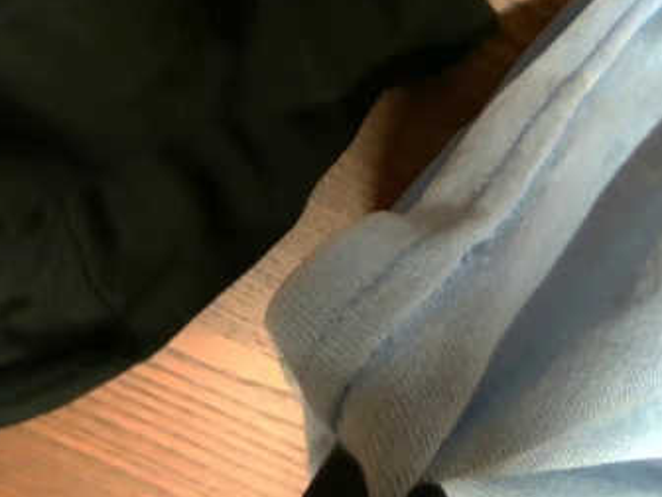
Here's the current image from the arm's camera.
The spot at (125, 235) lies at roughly 22.8 cm from the camera.
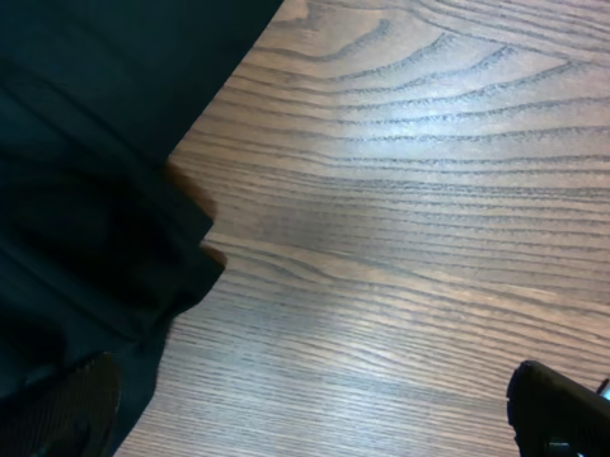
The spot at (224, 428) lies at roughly 25.4 cm from the camera.
